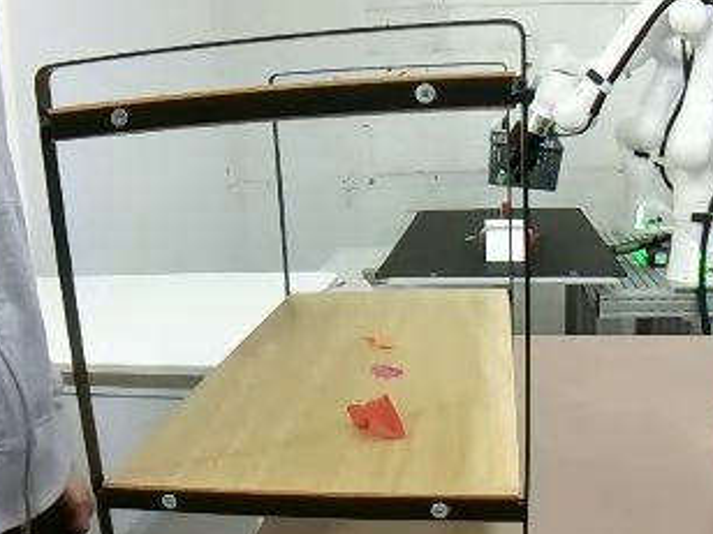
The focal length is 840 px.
I need to know which is nearer the camera, point (371, 417) or point (670, 417). point (371, 417)
100 cm — is point (214, 387) closer than that to the camera? (yes/no) yes
i need the depth for point (239, 255) 368.2 cm
Compute the depth of point (105, 491) in camera coordinates. 37.7 cm
Check: point (304, 461) nearer than 90 cm to camera? (yes/no) yes
How far from point (582, 283) is point (304, 461)? 164.3 cm
depth of point (582, 283) 194.1 cm
How far is it from point (239, 255) over to point (105, 491)? 333.2 cm
